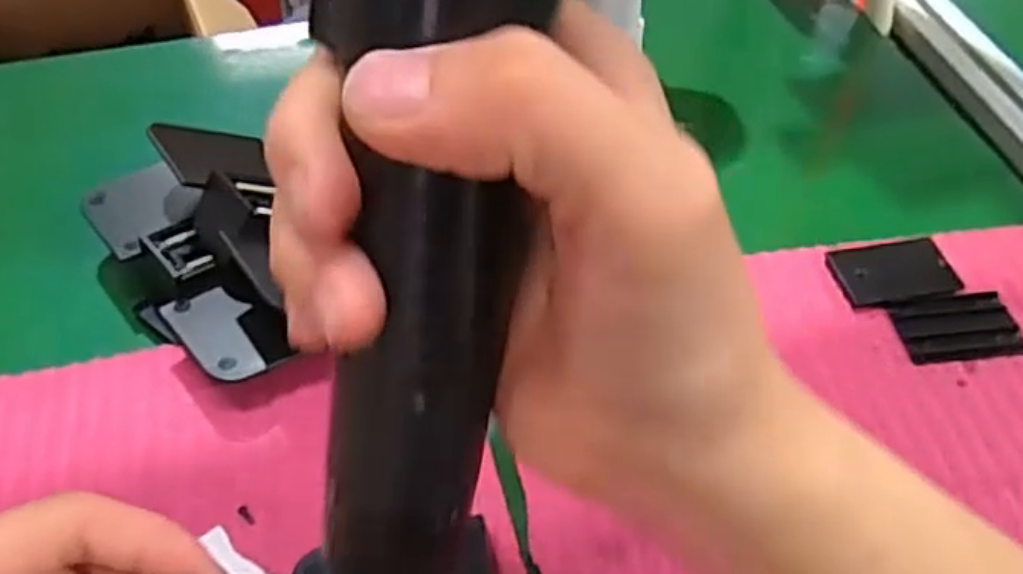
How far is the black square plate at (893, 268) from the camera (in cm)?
44.5
